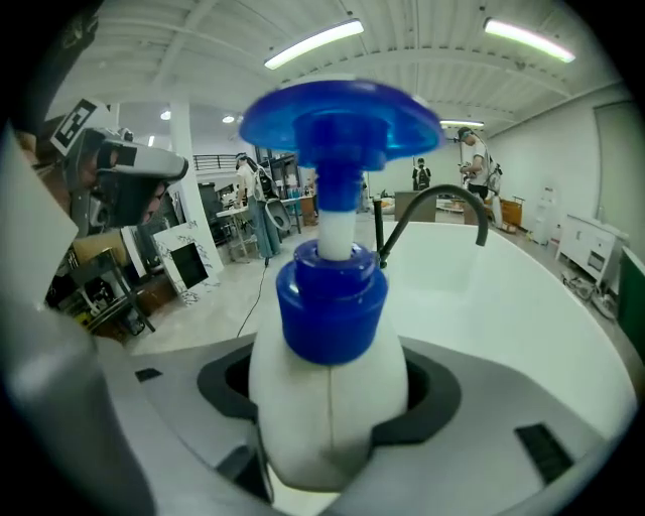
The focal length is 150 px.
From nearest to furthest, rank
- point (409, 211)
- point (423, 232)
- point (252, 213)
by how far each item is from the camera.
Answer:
point (409, 211) → point (423, 232) → point (252, 213)

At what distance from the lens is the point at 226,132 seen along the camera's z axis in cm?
588.0

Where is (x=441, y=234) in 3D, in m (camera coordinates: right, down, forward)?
(0.699, -0.145, 0.783)

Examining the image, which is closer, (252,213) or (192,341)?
(192,341)

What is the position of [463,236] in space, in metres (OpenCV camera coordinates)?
(0.819, -0.132, 0.723)

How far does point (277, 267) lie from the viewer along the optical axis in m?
1.844

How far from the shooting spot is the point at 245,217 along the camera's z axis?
6.916 ft

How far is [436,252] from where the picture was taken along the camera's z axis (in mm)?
826

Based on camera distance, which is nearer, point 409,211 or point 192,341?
point 409,211

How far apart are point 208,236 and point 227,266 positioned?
1.790 feet

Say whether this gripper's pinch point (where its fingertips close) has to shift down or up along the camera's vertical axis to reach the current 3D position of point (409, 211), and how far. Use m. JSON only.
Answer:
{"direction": "up", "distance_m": 0.171}

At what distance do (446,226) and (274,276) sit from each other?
1619mm

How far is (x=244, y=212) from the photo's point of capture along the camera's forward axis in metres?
2.016

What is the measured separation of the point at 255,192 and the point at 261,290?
129.2cm

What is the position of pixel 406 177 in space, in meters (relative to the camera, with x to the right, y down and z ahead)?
(2.797, -2.789, 4.553)

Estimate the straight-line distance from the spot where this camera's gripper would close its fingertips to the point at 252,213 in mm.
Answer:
2219

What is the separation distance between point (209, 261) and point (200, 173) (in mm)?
7553

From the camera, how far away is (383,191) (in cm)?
488.2

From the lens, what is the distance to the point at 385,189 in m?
5.028

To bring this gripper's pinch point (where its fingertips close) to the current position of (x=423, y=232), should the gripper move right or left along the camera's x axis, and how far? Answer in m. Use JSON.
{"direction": "right", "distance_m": 0.608}

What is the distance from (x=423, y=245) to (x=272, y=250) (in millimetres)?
1973

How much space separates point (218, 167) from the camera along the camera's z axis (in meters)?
6.291

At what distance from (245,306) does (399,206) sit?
1.848 m

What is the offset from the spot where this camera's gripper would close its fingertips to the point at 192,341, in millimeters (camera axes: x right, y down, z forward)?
(-987, 567, 732)

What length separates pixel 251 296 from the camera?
1.325 m

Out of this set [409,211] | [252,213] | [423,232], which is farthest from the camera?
[252,213]

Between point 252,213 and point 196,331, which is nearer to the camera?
point 196,331
